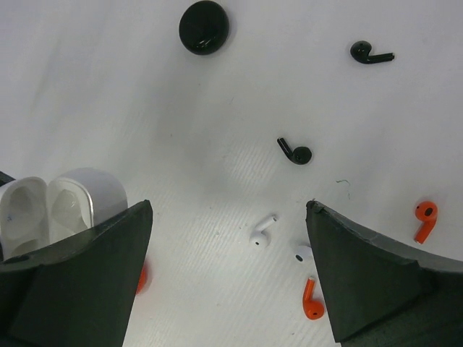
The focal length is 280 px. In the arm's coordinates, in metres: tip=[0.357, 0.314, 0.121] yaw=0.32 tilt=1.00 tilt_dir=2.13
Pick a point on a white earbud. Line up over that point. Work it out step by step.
White earbud: at (259, 240)
Going straight down, the gripper lands at: (270, 201)
Error right in the image ≈ -0.008 m
Error up in the image ≈ -0.033 m
Image right, in the arm's axes = (cos(yaw), sin(yaw)) = (cos(0.32), sin(0.32)) = (0.949, 0.315)
Image up, in the arm's axes = (-sin(yaw), cos(yaw)) = (-0.315, 0.949)
Move = error right * image right + error up * image up = -0.008 * (0.949, 0.315) + (-0.033) * (-0.315, 0.949) = (0.003, -0.034) m
New position = tip + move = (0.357, 0.314) + (0.003, -0.034) = (0.360, 0.280) m
Distance to move = sqrt(0.003^2 + (-0.034)^2) = 0.034 m
Lined up before the move (within 0.02 m)? 0.034 >= 0.02, so no
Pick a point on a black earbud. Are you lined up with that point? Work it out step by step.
Black earbud: at (301, 155)
Going straight down, the gripper lands at: (270, 201)
Error right in the image ≈ 0.028 m
Error up in the image ≈ 0.038 m
Image right, in the arm's axes = (cos(yaw), sin(yaw)) = (cos(0.32), sin(0.32)) = (0.949, 0.315)
Image up, in the arm's axes = (-sin(yaw), cos(yaw)) = (-0.315, 0.949)
Move = error right * image right + error up * image up = 0.028 * (0.949, 0.315) + 0.038 * (-0.315, 0.949) = (0.015, 0.045) m
New position = tip + move = (0.357, 0.314) + (0.015, 0.045) = (0.372, 0.359) m
Distance to move = sqrt(0.015^2 + 0.045^2) = 0.047 m
Lined up (within 0.02 m)? 0.047 >= 0.02, so no
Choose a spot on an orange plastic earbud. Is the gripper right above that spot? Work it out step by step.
Orange plastic earbud: at (427, 210)
Going straight down, the gripper lands at: (270, 201)
Error right in the image ≈ 0.116 m
Error up in the image ≈ -0.005 m
Image right, in the arm's axes = (cos(yaw), sin(yaw)) = (cos(0.32), sin(0.32)) = (0.949, 0.315)
Image up, in the arm's axes = (-sin(yaw), cos(yaw)) = (-0.315, 0.949)
Move = error right * image right + error up * image up = 0.116 * (0.949, 0.315) + (-0.005) * (-0.315, 0.949) = (0.112, 0.032) m
New position = tip + move = (0.357, 0.314) + (0.112, 0.032) = (0.469, 0.346) m
Distance to move = sqrt(0.112^2 + 0.032^2) = 0.116 m
Lined up (within 0.02 m)? 0.116 >= 0.02, so no
